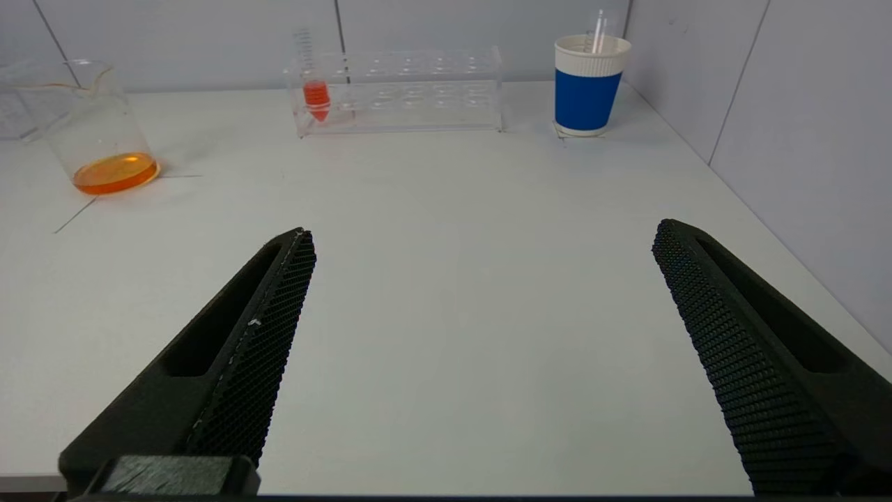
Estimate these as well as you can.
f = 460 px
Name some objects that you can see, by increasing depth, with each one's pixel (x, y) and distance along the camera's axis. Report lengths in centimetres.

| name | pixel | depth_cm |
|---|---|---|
| clear beaker | [85, 116] | 39.3 |
| blue white paper cup | [586, 85] | 46.0 |
| clear test tube | [315, 88] | 50.6 |
| clear plastic tube rack | [427, 90] | 60.6 |
| clear test tube | [596, 29] | 62.7 |

